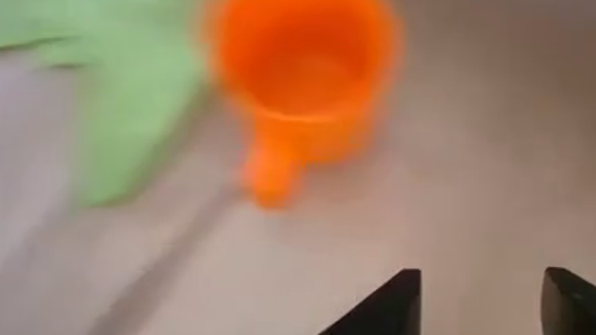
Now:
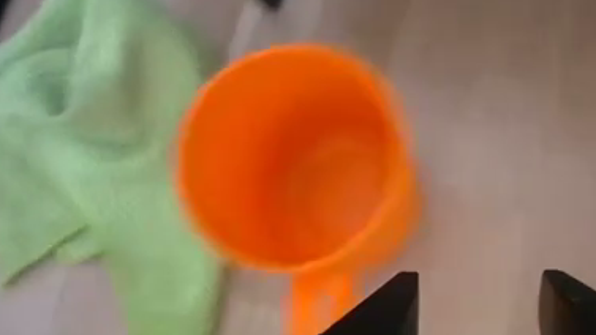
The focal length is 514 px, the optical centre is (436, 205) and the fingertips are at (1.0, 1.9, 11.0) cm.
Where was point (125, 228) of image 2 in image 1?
[114, 50]
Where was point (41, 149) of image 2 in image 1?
out of view
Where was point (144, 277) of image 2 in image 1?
[115, 96]
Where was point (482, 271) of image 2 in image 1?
[406, 204]
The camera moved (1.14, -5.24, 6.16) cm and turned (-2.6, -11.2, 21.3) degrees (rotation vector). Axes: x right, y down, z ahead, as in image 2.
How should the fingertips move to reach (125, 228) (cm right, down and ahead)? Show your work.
In image 1: (114, 50)
Lens distortion: small
Without the rotation = (114, 50) rotated by (2.6, 11.2, -21.3) degrees = (202, 141)
Shift in y = 141 - 228 = -87 px
Pixels from centre = 141 - 205 = -64 px
Depth = (focal length * move down - pixels from centre * move ahead) / shift = (514 * (-5.24) - (-64) * 6.16) / (-87) = (-2693.36 - (-394.24)) / (-87) = -2299.12 / (-87) = 26.4 cm
Right of the camera = (x - centre x) * depth / focal length = (125 - 436) * 26.4 / 514 = -16.0 cm
Down from the camera = (y - centre y) * depth / focal length = (228 - 205) * 26.4 / 514 = 1.2 cm
From the fingertips = (right, down, depth) - fingertips = (-16.0, 1.2, 26.4) - (1.0, 1.9, 11.0) = (-17.0, -0.7, 15.4) cm
Between the fingers? no
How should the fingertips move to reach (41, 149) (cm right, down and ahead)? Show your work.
In image 1: out of view, so can't triangulate
Depth ~ 25.3 cm
Right of the camera ~ -19.7 cm
Down from the camera ~ -2.8 cm
From the fingertips = (right, down, depth) - fingertips = (-19.7, -2.8, 25.3) - (1.0, 1.9, 11.0) = (-20.7, -4.7, 14.3) cm
Between the fingers? no
